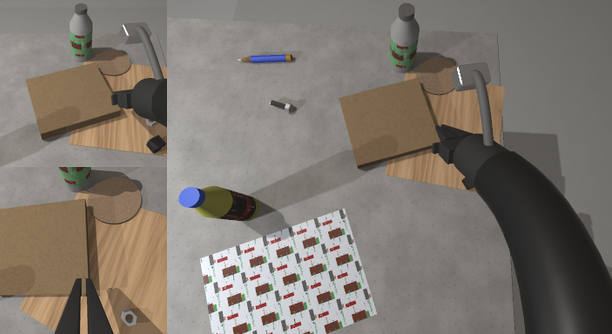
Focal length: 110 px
- What's the range from the camera to the coaster located at (114, 200)? (in metres) Roughly is fine. Digits only.
= 0.21
- What's the range from the camera to the box located at (38, 249)? (in metres) Roughly is fine. Digits only.
= 0.19
- What's the range from the camera to the nut located at (130, 321)? (in metres) Roughly is fine. Digits only.
= 0.16
- What's the range from the camera to pixel (54, 210)? (in metres) Roughly is fine. Digits only.
= 0.20
- What's the range from the camera to pixel (71, 269)? (in metres) Roughly is fine. Digits only.
= 0.17
- What's the range from the camera to pixel (68, 260)? (in metres) Roughly is fine. Digits only.
= 0.18
